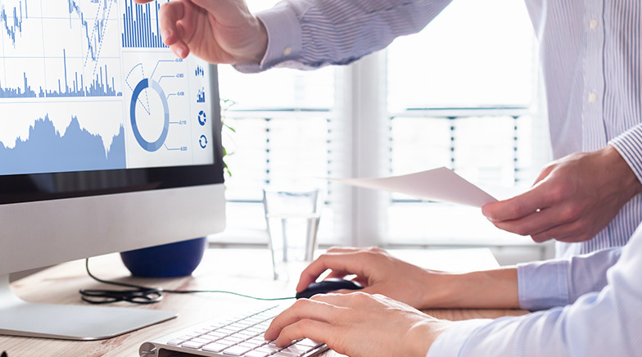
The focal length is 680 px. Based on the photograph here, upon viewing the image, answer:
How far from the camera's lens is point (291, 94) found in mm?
2765

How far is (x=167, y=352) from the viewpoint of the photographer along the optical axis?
73 centimetres

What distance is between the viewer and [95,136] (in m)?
0.97

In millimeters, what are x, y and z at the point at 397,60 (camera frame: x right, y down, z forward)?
(302, -468, 2739)

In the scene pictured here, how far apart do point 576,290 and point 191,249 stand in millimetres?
718

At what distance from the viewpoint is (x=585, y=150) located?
1345 millimetres

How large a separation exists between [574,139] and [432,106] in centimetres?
139

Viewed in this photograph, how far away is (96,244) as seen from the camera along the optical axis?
3.17 feet

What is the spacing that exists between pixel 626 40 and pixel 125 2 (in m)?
0.87

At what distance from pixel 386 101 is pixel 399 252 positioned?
1.16 m

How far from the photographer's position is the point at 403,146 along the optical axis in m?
2.76

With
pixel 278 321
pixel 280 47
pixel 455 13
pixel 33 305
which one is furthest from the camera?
pixel 455 13

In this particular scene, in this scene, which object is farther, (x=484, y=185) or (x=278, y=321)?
(x=484, y=185)

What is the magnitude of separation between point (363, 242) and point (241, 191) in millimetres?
538

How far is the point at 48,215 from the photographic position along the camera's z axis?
891 mm

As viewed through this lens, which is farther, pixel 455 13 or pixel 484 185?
pixel 455 13

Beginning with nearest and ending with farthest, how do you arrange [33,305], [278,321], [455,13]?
1. [278,321]
2. [33,305]
3. [455,13]

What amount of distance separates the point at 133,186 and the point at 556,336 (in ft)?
2.29

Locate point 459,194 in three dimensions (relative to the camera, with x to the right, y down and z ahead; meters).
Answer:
(0.19, 0.02, 0.93)

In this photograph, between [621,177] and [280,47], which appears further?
[280,47]

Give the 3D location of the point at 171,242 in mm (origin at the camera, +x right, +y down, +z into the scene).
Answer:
(-267, 115, 1211)

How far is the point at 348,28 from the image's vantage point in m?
1.43

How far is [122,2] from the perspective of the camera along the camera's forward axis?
3.35 ft
